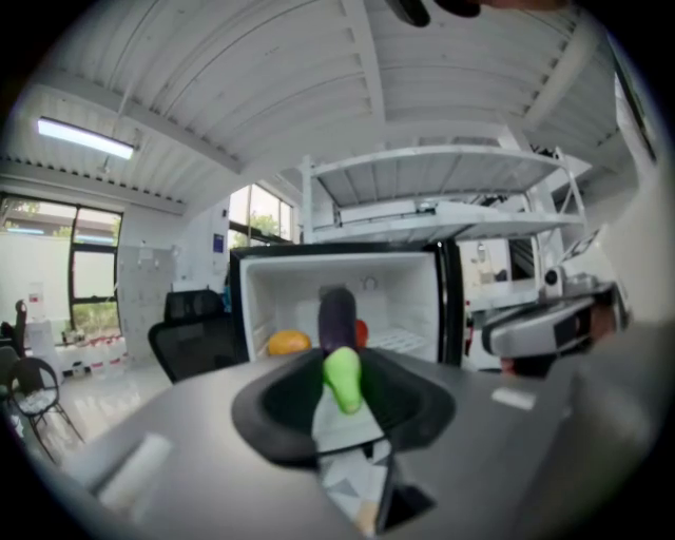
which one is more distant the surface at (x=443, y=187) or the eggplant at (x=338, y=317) The surface at (x=443, y=187) is further.
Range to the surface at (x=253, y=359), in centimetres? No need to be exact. 23cm from the camera.
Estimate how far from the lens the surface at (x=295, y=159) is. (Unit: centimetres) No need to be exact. 165cm.
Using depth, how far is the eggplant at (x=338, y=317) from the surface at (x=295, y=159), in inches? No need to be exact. It comes to 83in.
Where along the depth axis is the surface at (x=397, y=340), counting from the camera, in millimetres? Roughly 346mm from the viewpoint.
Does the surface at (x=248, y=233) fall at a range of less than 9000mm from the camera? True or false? True
